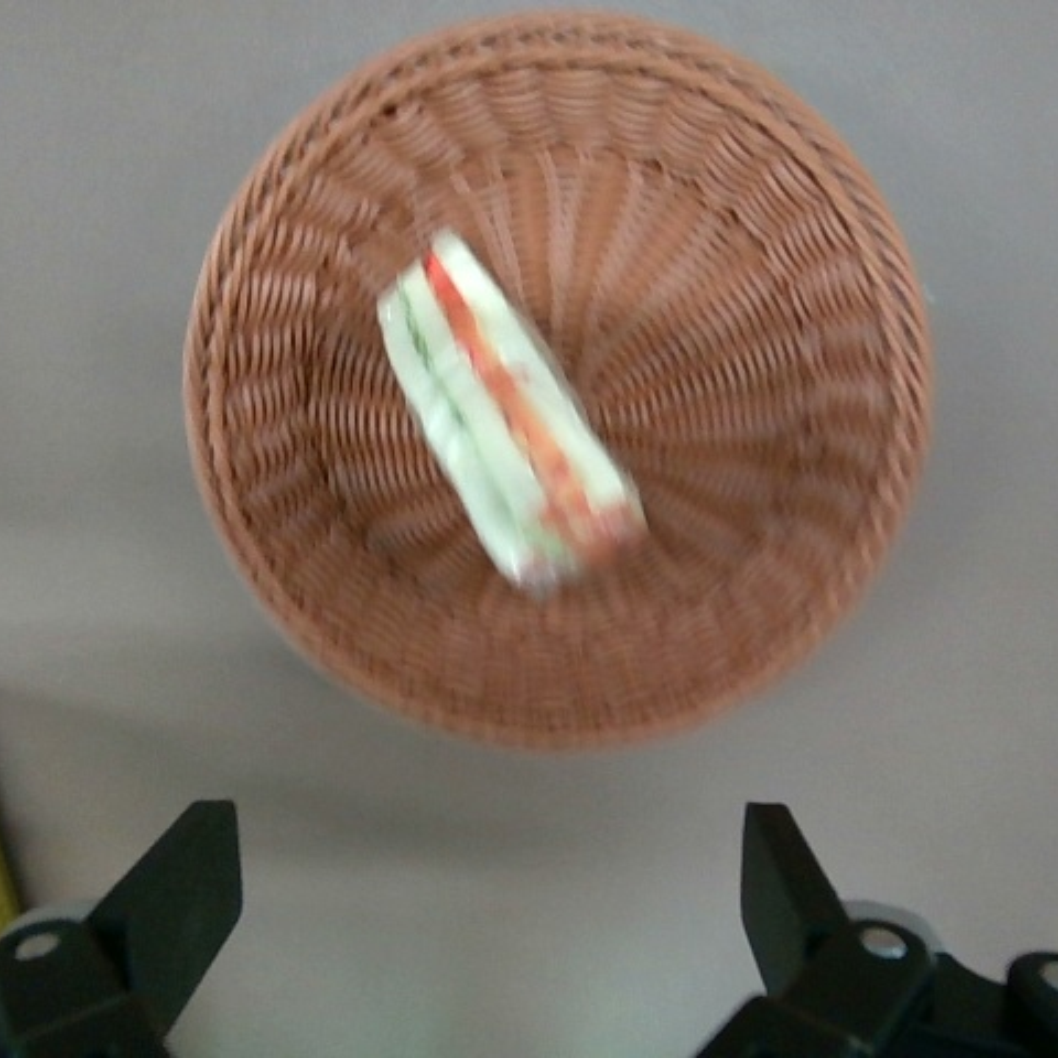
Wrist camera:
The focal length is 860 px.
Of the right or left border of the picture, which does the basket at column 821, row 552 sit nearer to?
right
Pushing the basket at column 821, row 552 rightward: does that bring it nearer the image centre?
no
